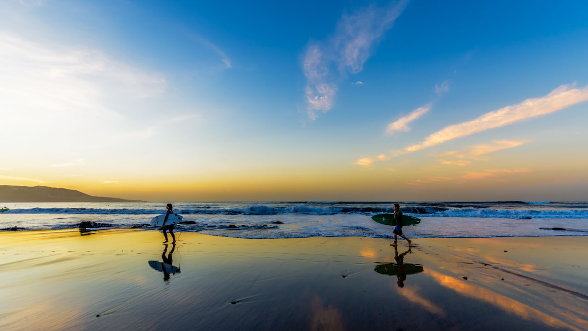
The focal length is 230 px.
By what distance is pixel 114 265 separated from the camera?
8.23m

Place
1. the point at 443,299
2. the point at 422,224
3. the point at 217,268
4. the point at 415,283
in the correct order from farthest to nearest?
1. the point at 422,224
2. the point at 217,268
3. the point at 415,283
4. the point at 443,299

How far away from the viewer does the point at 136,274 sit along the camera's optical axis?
7148 millimetres

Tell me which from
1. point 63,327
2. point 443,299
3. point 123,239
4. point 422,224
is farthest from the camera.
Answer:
point 422,224

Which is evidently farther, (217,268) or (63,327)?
(217,268)

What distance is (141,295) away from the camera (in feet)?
18.1

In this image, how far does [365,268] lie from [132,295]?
6.80m

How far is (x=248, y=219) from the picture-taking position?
91.0 feet

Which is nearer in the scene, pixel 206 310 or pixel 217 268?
pixel 206 310

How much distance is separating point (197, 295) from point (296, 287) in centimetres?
247

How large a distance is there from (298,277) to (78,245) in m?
12.7

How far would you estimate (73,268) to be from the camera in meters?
7.91

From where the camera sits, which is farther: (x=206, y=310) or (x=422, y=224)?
(x=422, y=224)

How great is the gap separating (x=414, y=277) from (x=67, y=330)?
818cm

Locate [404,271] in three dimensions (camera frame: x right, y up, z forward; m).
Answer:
(3.62, -3.48, 7.47)

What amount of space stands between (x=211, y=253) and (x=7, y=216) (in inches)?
1617

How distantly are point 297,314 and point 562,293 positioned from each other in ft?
22.1

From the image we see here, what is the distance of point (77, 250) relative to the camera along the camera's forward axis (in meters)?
10.7

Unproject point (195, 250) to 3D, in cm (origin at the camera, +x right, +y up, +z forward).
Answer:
(-465, -402, 1077)

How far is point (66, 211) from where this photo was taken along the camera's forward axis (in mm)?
38875

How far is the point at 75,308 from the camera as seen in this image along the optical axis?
16.1ft

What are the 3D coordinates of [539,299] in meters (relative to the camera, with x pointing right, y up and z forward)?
(5.78, -3.15, 5.35)

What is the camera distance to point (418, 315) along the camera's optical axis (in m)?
4.52
